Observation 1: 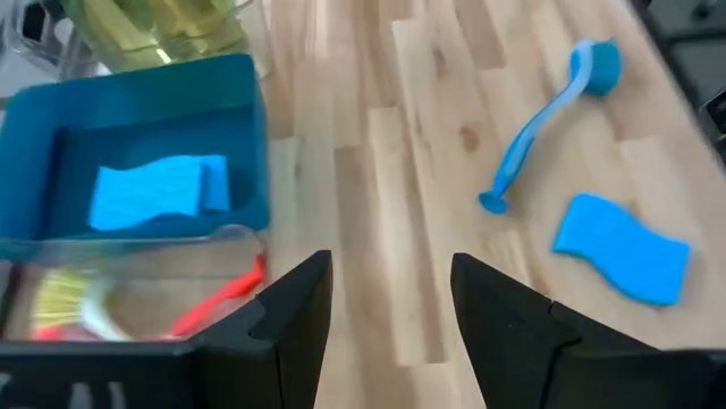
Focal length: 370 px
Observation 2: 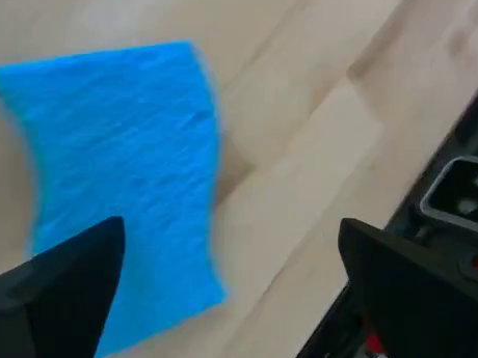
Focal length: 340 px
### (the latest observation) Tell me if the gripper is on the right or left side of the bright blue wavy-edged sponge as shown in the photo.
right

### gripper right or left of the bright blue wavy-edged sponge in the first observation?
left

